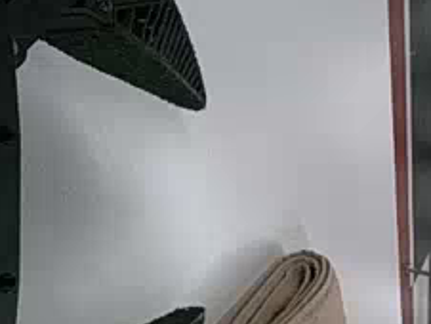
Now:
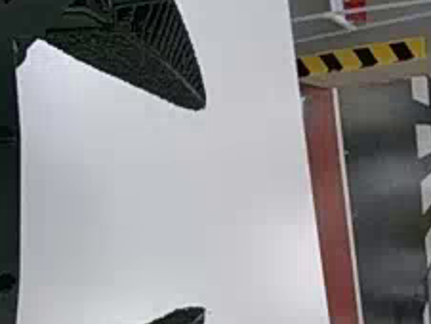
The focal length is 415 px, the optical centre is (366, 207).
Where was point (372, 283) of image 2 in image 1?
[425, 130]
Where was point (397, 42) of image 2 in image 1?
out of view
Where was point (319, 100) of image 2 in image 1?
out of view
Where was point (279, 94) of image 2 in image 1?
out of view
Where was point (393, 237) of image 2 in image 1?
out of view
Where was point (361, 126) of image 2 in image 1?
out of view
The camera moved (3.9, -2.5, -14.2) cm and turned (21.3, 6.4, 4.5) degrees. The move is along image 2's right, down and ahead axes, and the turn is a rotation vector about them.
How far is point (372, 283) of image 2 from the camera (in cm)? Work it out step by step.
Same point in image 1: (425, 130)
Lens distortion: small
Without the rotation = (425, 130) rotated by (-21.3, -6.4, -4.5) degrees = (378, 284)
Disparity in x = 378 - 372 = 6 px, too small to triangulate
Depth ≈ 379.8 cm
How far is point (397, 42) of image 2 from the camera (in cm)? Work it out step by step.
Same point in image 1: out of view, so can't triangulate
Depth ≈ 206.0 cm
